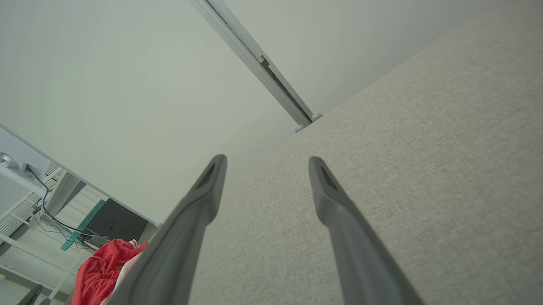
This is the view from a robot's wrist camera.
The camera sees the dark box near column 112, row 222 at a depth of 188 cm.
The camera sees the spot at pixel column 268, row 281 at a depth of 22 cm.
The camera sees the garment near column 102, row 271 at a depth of 49 cm.
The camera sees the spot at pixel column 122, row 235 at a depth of 190 cm.
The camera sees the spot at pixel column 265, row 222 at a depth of 29 cm.
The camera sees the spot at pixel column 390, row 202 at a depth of 19 cm.
